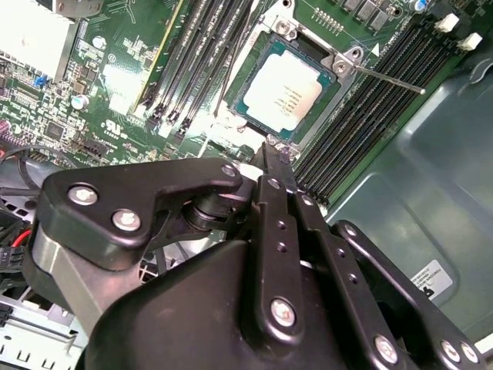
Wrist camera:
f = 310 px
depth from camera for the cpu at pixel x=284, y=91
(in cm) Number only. 20.5
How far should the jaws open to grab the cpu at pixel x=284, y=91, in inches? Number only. 1.7
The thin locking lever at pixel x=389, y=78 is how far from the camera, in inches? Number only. 6.4
